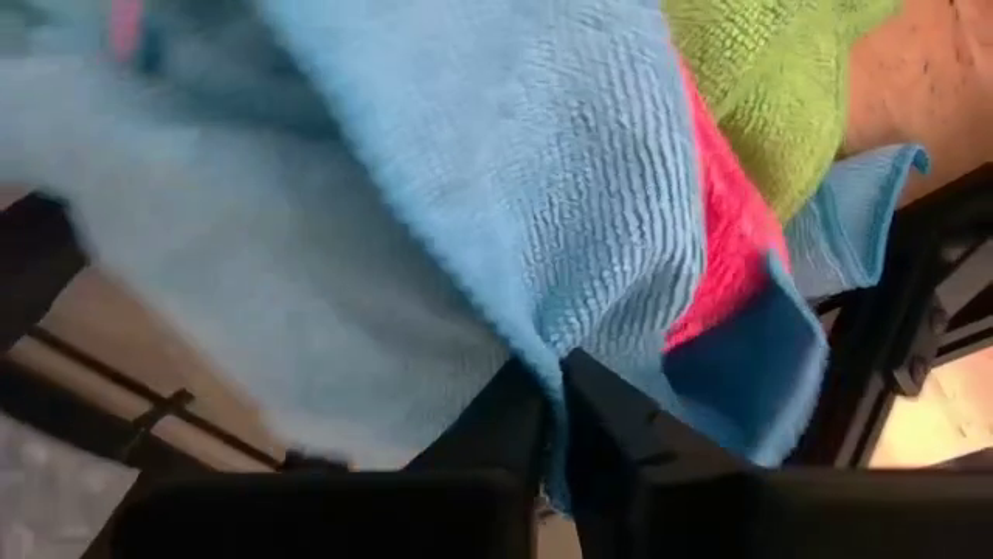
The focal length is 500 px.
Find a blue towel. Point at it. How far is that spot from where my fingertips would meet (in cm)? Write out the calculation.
Where the fingertips would meet: at (555, 365), depth ≈ 10.9 cm
Blue towel: at (840, 227), depth ≈ 16.2 cm
Forward = object depth - fingertip depth = 16.2 - 10.9 = 5.3 cm
Right of the fingertips ≈ 9.8 cm
Down from the fingertips ≈ -3.5 cm
Distance = √(forward² + right² + down²) = √(5.3² + 9.8² + (-3.5)²) = 11.7 cm
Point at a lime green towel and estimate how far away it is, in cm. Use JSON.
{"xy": [764, 47], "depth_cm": 11.9}
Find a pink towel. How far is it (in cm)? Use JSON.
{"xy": [742, 224], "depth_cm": 11.5}
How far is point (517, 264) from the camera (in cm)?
10.0
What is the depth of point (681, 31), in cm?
11.4
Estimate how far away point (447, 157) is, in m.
0.10
